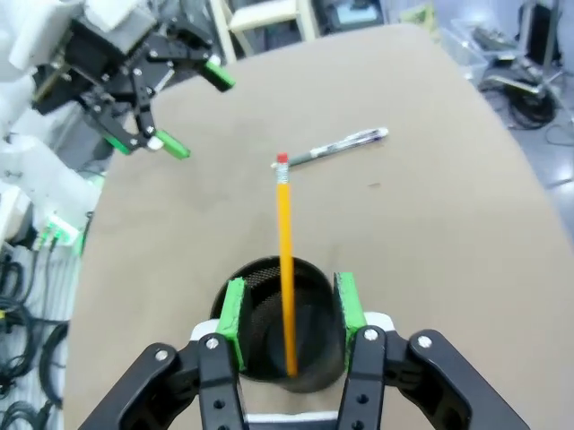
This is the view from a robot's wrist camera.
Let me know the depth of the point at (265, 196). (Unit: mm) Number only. 365
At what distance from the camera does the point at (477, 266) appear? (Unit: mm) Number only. 258
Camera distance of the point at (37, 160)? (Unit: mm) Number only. 495
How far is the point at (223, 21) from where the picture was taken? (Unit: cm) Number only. 118.5
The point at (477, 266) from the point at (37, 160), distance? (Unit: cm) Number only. 72.2
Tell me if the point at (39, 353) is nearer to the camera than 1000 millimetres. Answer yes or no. yes
